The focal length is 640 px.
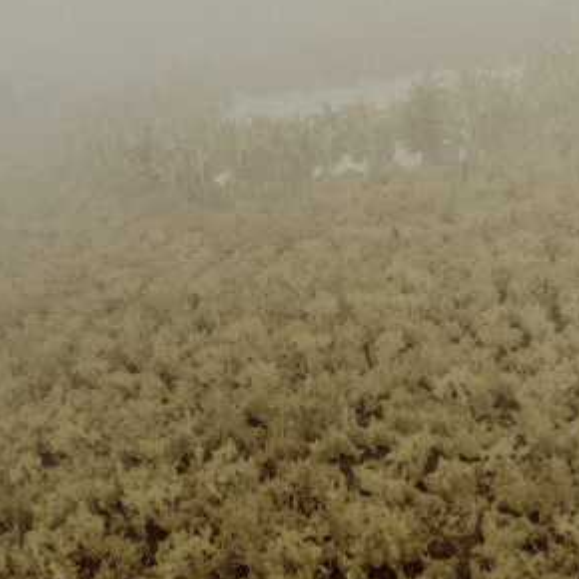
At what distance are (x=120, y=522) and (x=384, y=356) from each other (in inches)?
150

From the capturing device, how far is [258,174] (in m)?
17.9

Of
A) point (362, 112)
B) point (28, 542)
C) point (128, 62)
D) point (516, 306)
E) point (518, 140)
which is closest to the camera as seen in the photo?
point (28, 542)

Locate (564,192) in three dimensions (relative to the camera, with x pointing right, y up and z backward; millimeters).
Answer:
(5089, 1773, -11664)

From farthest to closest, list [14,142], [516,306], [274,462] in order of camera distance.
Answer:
1. [14,142]
2. [516,306]
3. [274,462]

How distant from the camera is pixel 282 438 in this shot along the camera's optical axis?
699 centimetres

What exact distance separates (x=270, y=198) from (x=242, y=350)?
668 centimetres

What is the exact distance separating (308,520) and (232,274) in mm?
5703

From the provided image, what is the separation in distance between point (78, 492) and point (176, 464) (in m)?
1.11

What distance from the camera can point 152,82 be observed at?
33819 mm

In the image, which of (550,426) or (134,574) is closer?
(134,574)

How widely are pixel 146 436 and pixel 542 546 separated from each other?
4646 millimetres

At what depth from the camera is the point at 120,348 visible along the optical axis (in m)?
10.3

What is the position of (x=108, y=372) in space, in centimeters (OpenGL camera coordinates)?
(-287, -134, -1030)

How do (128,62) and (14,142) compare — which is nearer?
(14,142)

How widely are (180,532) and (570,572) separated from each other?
142 inches

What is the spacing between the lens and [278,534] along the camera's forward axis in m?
6.42

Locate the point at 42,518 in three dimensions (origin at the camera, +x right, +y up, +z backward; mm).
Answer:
(-2771, -2593, -7257)

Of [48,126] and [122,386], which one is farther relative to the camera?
[48,126]

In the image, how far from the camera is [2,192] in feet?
72.5

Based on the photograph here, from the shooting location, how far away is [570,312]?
27.6 feet

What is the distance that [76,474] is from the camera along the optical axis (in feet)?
24.9

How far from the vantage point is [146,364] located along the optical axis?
380 inches
